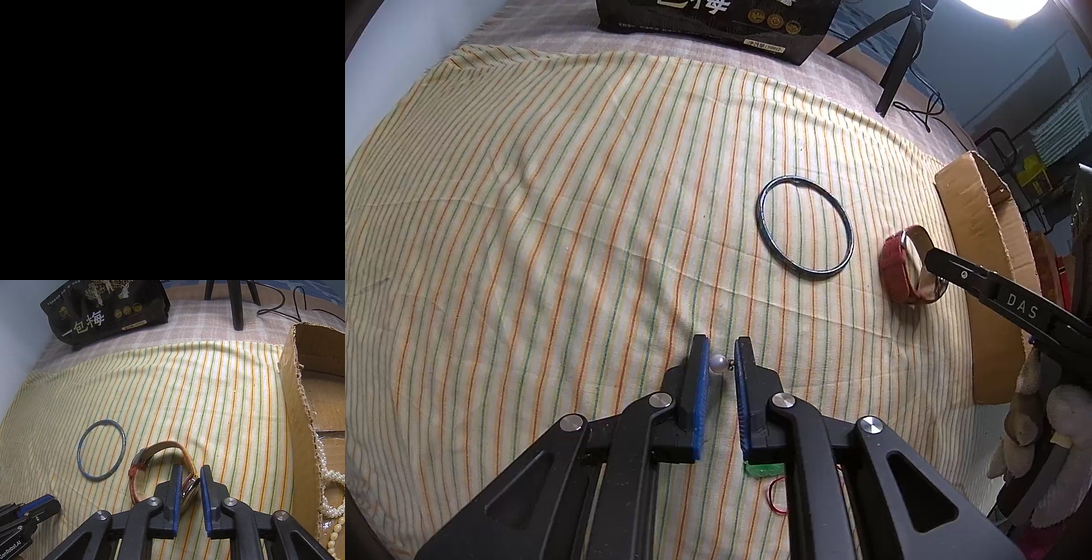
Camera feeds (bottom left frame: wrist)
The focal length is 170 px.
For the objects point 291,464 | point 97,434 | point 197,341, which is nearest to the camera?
point 291,464

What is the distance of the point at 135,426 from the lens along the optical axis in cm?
17.8

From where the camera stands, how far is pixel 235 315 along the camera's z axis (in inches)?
8.40

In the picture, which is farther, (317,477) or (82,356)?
(82,356)

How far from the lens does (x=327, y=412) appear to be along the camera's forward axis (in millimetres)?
119

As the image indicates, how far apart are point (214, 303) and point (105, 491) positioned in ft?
1.149

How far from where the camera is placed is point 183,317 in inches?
10.21

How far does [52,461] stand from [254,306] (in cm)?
42.1

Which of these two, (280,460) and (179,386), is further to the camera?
(179,386)

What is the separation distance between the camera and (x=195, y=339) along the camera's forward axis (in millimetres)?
218

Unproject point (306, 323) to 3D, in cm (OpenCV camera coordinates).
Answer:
(12.3, -9.4, 10.2)

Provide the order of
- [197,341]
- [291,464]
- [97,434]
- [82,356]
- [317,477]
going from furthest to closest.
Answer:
[82,356] > [197,341] > [97,434] > [291,464] > [317,477]

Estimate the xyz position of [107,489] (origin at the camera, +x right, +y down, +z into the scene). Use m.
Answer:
(-0.067, 0.070, 0.154)

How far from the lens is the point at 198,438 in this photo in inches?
6.02

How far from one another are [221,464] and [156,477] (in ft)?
0.192

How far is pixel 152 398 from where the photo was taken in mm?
187

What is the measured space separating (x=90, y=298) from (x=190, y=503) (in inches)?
13.28

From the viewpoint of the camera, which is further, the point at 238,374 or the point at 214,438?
the point at 238,374

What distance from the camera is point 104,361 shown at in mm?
244

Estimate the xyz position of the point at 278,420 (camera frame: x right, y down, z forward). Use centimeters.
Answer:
(9.9, 0.0, 13.8)

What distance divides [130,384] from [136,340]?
0.100m

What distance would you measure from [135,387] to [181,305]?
0.715 ft

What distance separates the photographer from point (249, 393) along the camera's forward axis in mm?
159
